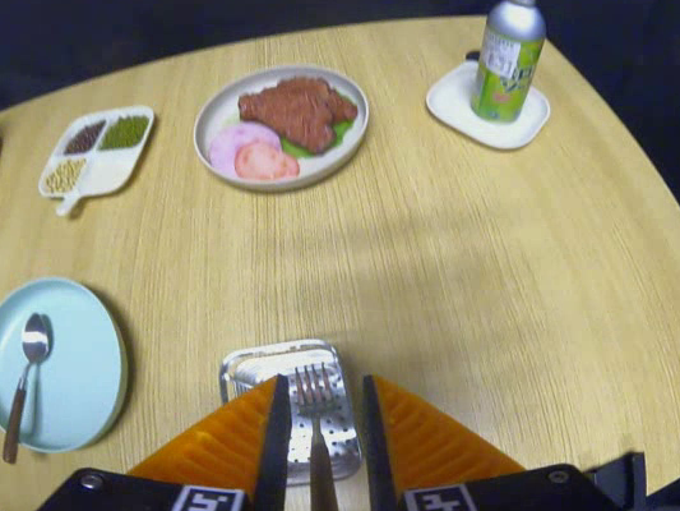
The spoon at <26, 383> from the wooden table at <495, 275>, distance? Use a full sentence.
The vector from the spoon at <26, 383> to the wooden table at <495, 275> has a length of 48 centimeters.

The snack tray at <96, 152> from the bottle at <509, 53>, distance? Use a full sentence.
The vector from the snack tray at <96, 152> to the bottle at <509, 53> has a length of 52 centimeters.

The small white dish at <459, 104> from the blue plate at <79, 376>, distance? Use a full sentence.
The vector from the small white dish at <459, 104> to the blue plate at <79, 376> has a length of 54 centimeters.

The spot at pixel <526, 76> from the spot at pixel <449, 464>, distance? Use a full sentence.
The vector from the spot at pixel <526, 76> to the spot at pixel <449, 464> has a length of 42 centimeters.

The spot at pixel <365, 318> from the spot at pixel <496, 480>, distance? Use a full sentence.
The vector from the spot at pixel <365, 318> to the spot at pixel <496, 480> has a length of 28 centimeters.

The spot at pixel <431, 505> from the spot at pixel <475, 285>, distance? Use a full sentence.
The vector from the spot at pixel <431, 505> to the spot at pixel <475, 285> has a length of 30 centimeters.

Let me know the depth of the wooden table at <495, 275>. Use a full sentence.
From where the picture was taken, the wooden table at <495, 275> is about 36 centimeters away.

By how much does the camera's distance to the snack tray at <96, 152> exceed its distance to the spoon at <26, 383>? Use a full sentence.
The snack tray at <96, 152> is farther from the camera than the spoon at <26, 383> by 15 centimeters.

